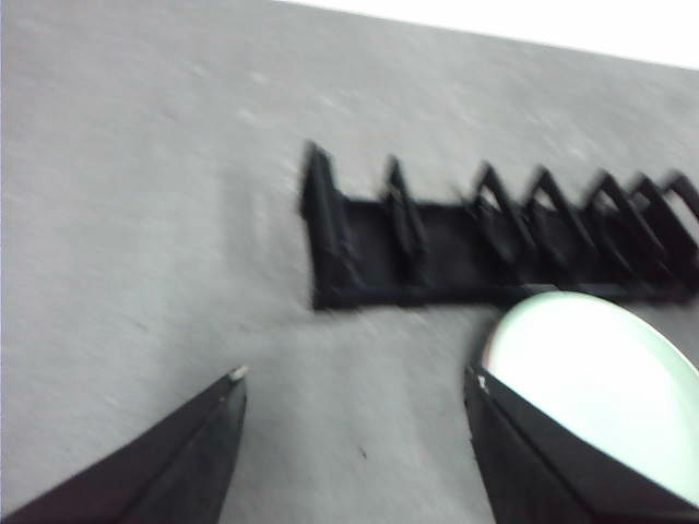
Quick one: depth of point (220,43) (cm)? The camera's distance to point (220,43) comes out to 60.8 cm.
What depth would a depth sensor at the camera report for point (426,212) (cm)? In this image, the depth of point (426,212) is roughly 49.0 cm.
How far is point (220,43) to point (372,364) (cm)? The straight-line distance between point (220,43) and point (372,364) is 45.0 cm.
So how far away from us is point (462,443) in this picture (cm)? Seen from the camera, point (462,443) lies at a depth of 36.3 cm.
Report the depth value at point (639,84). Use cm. The estimated depth of point (639,84) from the camera is 80.3 cm.
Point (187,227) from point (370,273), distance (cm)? In the real scene, point (187,227) and point (370,273) are separated by 16.2 cm, point to point.
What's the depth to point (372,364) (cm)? In this image, the depth of point (372,364) is roughly 38.6 cm.
